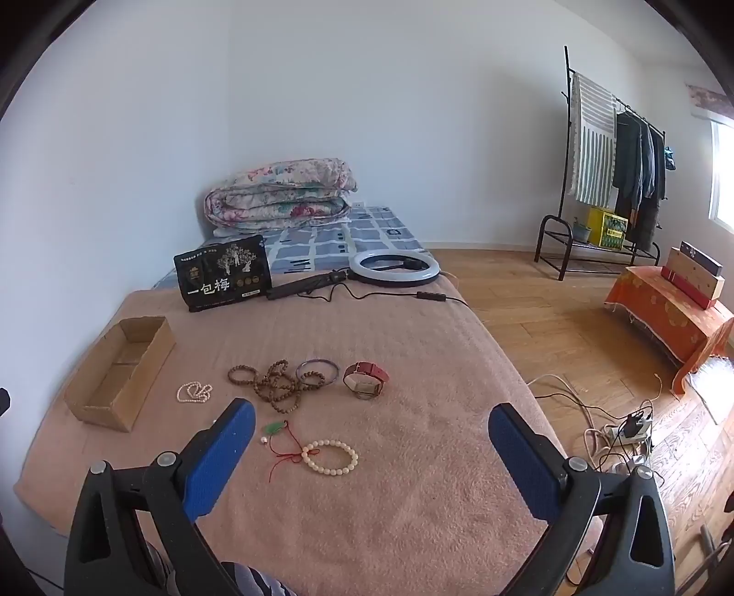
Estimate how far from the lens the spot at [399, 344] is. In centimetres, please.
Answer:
50.7 cm
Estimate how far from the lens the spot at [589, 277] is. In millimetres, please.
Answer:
1606 mm
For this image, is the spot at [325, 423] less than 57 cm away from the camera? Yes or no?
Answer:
Yes
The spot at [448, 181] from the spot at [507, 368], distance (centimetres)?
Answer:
161.7 cm
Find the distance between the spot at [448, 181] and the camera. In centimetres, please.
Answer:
168.6 cm
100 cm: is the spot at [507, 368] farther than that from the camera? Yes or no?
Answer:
No
